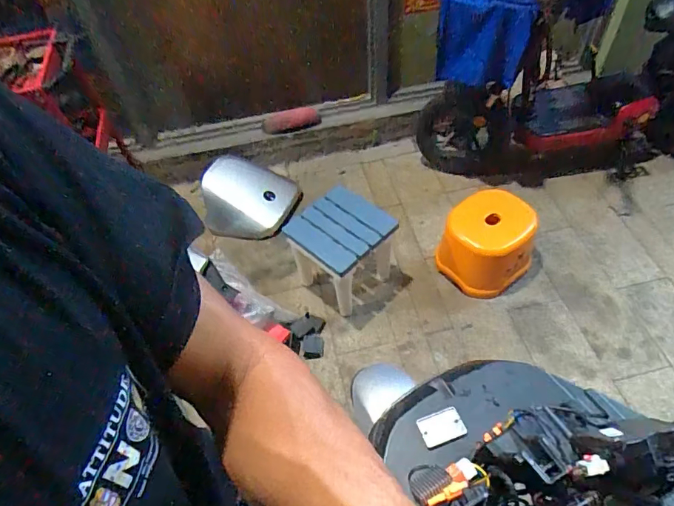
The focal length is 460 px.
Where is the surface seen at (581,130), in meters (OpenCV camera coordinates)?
(0.959, -0.479, 1.759)

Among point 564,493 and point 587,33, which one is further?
point 587,33

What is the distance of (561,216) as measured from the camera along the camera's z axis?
1.657 metres

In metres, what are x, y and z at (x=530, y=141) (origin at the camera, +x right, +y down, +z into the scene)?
(0.749, -0.431, 1.749)

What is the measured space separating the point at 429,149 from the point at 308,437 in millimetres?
1615

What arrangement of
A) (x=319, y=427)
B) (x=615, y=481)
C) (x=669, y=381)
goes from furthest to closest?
(x=669, y=381), (x=615, y=481), (x=319, y=427)

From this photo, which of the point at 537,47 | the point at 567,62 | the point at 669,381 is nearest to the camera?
the point at 669,381

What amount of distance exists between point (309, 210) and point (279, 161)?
47.1 cm

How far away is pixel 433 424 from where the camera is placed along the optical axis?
1.872 feet

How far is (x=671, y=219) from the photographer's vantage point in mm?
1615

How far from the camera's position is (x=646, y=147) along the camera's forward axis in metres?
1.771

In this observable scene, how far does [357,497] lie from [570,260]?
1515 mm

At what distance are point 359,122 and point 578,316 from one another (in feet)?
3.312

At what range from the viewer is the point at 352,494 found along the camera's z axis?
276mm

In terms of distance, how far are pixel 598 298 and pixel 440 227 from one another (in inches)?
22.27

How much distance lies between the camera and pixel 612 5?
1.627m

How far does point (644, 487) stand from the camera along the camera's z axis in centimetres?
41.4

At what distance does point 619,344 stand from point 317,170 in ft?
3.850

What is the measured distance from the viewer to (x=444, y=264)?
1.483m

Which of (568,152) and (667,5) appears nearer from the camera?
(667,5)

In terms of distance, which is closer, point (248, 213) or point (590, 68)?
point (248, 213)

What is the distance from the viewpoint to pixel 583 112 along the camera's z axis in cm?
171.8

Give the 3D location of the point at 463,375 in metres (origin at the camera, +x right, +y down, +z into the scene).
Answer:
(0.170, 0.165, 0.613)
